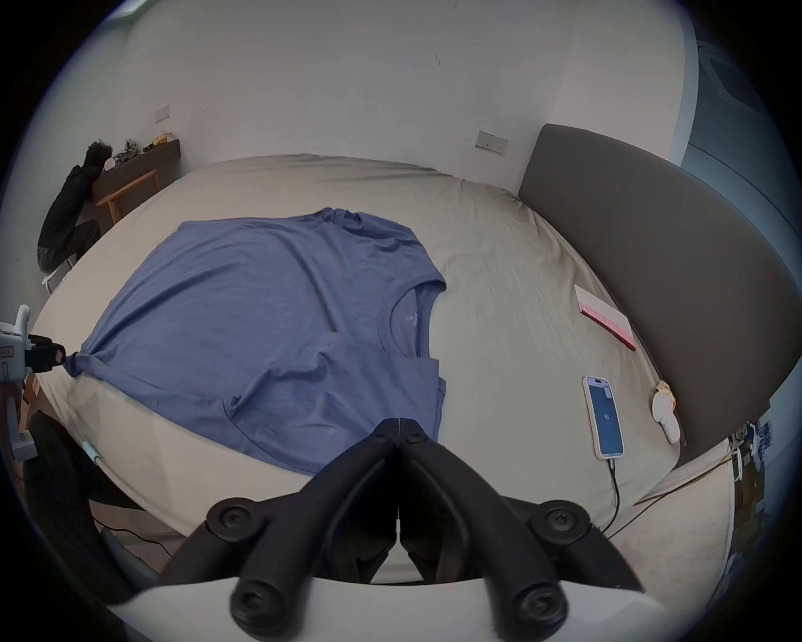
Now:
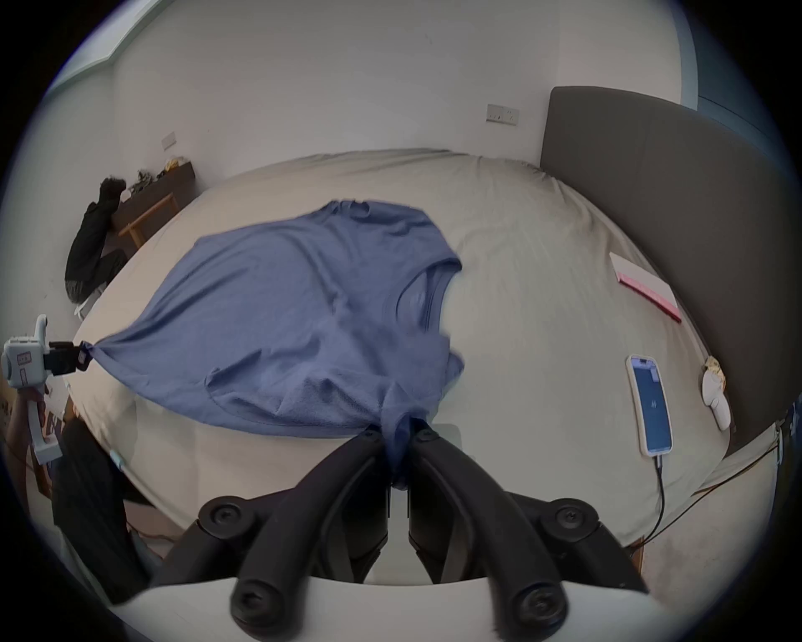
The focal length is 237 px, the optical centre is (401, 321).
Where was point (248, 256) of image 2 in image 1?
[238, 251]
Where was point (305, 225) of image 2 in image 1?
[297, 228]
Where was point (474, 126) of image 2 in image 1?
[462, 150]
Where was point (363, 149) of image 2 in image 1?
[351, 156]
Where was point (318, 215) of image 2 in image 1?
[310, 220]
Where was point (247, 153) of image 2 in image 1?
[237, 141]
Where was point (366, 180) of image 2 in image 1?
[355, 190]
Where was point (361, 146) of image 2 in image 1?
[350, 153]
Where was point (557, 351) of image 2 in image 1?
[524, 368]
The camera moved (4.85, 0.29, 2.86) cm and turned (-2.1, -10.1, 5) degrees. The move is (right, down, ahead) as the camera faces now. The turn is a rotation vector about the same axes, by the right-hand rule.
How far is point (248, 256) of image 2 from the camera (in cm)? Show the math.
Match in image 1: (238, 251)
Lens distortion: too large to triangulate
Depth: about 42.0 cm
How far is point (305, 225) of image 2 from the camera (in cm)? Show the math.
Match in image 1: (297, 228)
Lens distortion: too large to triangulate
Depth: about 47.1 cm
